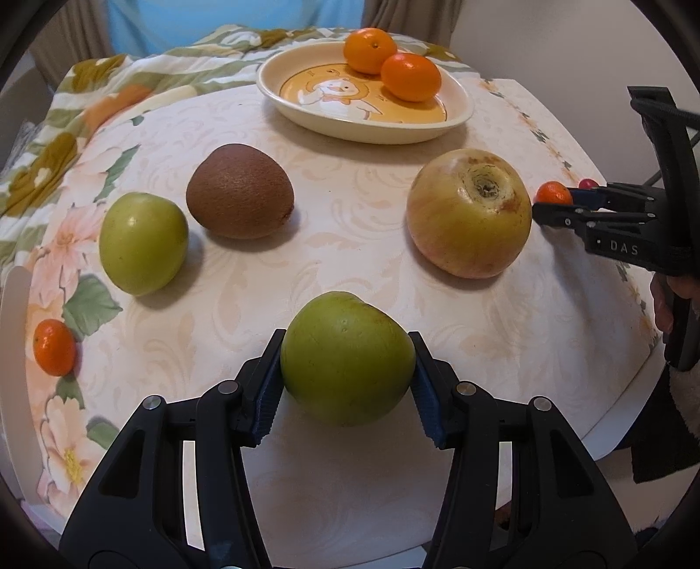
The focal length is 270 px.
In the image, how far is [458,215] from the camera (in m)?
0.114

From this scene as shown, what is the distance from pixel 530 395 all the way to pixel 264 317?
0.527 feet

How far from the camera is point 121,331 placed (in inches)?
4.52

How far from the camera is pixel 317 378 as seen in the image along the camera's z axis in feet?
0.260

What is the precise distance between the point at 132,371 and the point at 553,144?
18.93 inches

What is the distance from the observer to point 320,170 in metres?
0.177

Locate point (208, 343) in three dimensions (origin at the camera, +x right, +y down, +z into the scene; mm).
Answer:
(-72, 39, 121)

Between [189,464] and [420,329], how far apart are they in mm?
143

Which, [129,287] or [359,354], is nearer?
[359,354]

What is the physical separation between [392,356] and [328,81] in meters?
0.271

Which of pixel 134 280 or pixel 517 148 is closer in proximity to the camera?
pixel 134 280

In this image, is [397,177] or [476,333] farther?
[397,177]

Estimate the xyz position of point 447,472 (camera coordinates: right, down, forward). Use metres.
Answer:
(0.050, 0.104, 0.101)

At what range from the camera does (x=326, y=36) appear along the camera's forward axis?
73.1cm

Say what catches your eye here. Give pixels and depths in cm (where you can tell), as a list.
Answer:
- small mandarin [54,347]
- big yellow-red apple [468,219]: 11.2 cm
- green apple [347,357]: 7.9 cm
- cream oval plate [306,112]: 15.5 cm
- brown kiwi [239,197]: 12.3 cm

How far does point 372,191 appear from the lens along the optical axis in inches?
6.83

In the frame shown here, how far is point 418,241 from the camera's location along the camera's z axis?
139 millimetres

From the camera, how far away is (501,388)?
123 mm
